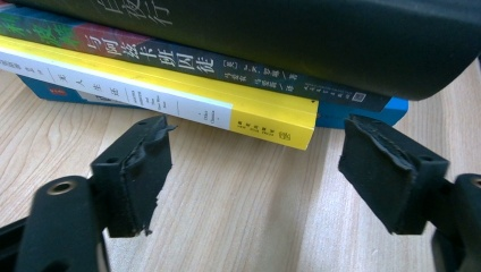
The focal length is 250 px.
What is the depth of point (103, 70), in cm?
12.6
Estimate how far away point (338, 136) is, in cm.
16.3
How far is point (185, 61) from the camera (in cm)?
12.0
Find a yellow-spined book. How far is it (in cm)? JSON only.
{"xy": [268, 116], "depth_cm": 11.3}
